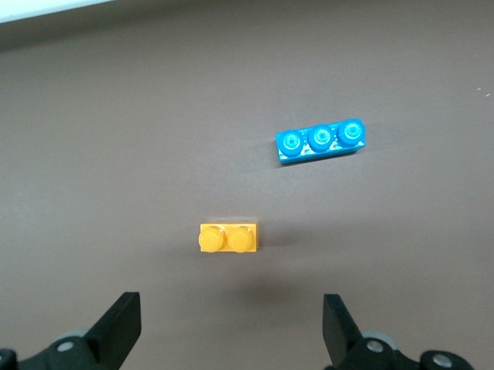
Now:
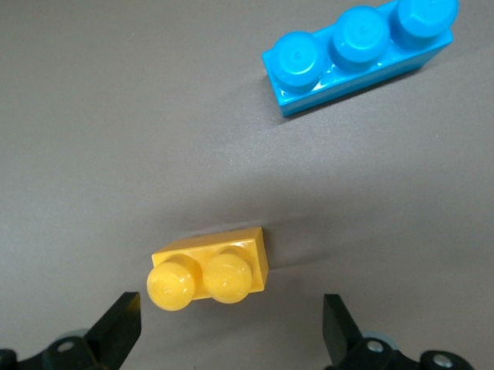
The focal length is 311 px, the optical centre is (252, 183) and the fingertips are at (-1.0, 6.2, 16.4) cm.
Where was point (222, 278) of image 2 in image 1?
[238, 240]
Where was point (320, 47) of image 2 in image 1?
[302, 139]
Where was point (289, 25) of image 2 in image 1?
[292, 117]
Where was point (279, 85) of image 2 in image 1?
[281, 151]
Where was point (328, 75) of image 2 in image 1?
[305, 150]
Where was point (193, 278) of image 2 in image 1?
[223, 238]
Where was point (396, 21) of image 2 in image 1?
[337, 133]
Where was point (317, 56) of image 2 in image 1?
[300, 142]
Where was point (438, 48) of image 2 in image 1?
[358, 147]
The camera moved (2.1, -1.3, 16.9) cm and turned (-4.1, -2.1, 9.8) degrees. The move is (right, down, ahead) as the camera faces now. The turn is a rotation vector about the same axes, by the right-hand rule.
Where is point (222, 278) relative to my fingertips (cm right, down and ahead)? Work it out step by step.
Same point in image 1: (238, 240)
Lens distortion: small
Without the rotation = (238, 240) rotated by (4.1, 2.1, -9.8) degrees = (257, 218)
Parallax in y = 218 − 278 = -60 px
Pixels from centre = 218 − 183 = 35 px
Depth = (focal length × move down − pixels from centre × move ahead) ÷ parallax = (311 × (-1.3) − 35 × 16.9) ÷ (-60) = (-404.3 − 591.5) ÷ (-60) = -995.8 ÷ (-60) = 16.6 cm
Right of the camera = (x − centre x) × depth ÷ focal length = (222 − 252) × 16.6 ÷ 311 = -1.6 cm
Down from the camera = (y − centre y) × depth ÷ focal length = (278 − 183) × 16.6 ÷ 311 = 5.1 cm
Offset = (right, down, depth) − fingertips = (-1.6, 5.1, 16.6) − (-1.0, 6.2, 16.4) = (-0.6, -1.1, 0.2) cm
If I closed now, would that point be between the fingertips? maybe
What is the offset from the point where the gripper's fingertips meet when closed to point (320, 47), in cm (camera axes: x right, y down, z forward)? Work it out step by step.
Same point in image 1: (302, 139)
Lens distortion: small
Without the rotation = (302, 139) rotated by (4.1, 2.1, -9.8) degrees = (304, 107)
Parallax in y = 107 − 47 = 60 px
Pixels from centre = 107 − 183 = -76 px
Depth = (focal length × move down − pixels from centre × move ahead) ÷ parallax = (311 × (-1.3) − (-76) × 16.9) ÷ 60 = (-404.3 − (-1284.4)) ÷ 60 = 880.1 ÷ 60 = 14.7 cm
Right of the camera = (x − centre x) × depth ÷ focal length = (320 − 252) × 14.7 ÷ 311 = 3.2 cm
Down from the camera = (y − centre y) × depth ÷ focal length = (47 − 183) × 14.7 ÷ 311 = -6.4 cm
Offset = (right, down, depth) − fingertips = (3.2, -6.4, 14.7) − (-1.0, 6.2, 16.4) = (4.2, -12.6, -1.7) cm
If I closed now, would that point be between the fingertips? no
